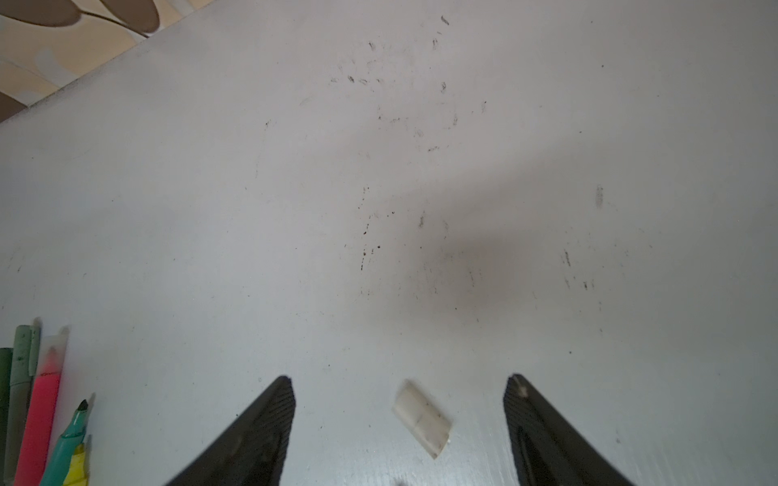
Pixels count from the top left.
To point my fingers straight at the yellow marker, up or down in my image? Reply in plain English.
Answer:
For the fingers to point right at the yellow marker, the wrist-cam view says move down.
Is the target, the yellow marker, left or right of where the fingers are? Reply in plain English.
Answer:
Aligning the TCP with the yellow marker requires a shift to the left.
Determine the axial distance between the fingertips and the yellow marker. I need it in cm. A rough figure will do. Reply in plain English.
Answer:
Measured along the approach axis, the fingertips are short of the yellow marker by 7 cm.
